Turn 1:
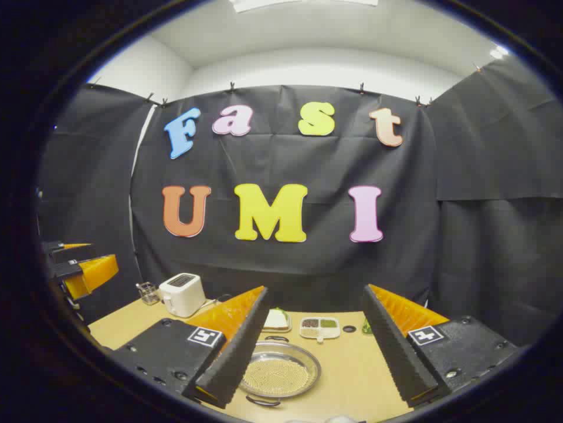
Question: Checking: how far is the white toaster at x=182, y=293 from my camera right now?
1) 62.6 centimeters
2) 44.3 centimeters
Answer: 1) 62.6 centimeters

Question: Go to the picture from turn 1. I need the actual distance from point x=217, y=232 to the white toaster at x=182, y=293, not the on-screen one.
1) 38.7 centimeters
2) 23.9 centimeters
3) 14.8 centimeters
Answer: 1) 38.7 centimeters

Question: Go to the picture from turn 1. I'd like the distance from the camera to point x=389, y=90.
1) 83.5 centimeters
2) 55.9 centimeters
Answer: 1) 83.5 centimeters

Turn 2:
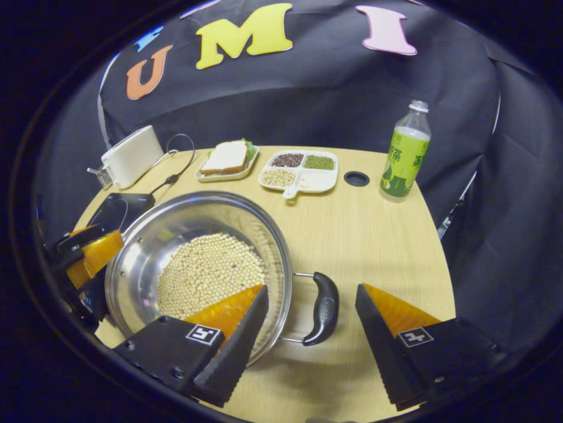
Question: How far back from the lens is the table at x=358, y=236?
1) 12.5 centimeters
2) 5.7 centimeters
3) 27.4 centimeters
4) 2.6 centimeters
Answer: 3) 27.4 centimeters

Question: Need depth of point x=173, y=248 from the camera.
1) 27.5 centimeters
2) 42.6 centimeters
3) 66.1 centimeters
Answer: 1) 27.5 centimeters

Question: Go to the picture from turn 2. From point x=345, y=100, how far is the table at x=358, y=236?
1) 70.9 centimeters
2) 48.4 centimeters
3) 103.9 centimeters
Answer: 2) 48.4 centimeters

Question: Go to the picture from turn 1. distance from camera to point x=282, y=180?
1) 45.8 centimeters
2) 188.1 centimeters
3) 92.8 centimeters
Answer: 3) 92.8 centimeters

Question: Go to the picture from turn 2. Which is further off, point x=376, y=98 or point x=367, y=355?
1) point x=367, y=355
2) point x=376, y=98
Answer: 2) point x=376, y=98

